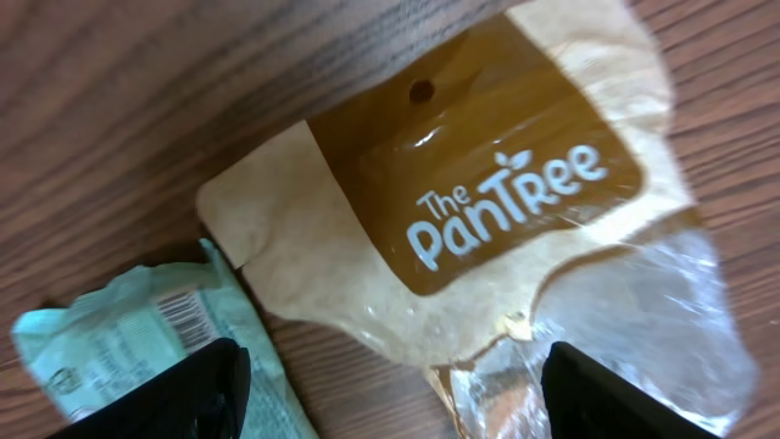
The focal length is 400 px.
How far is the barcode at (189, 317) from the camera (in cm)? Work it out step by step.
Real size ≈ 1.2 cm
Edge pixels: (173, 327), (203, 310)
Size in pixels = √((203 − 173)² + (327 − 310)²) = 34 px
Depth = focal length × real size / size in pixels = 400 × 1.2 / 34 = 14.1 cm
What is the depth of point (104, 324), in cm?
13.7
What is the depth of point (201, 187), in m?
0.146
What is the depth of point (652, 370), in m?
0.190
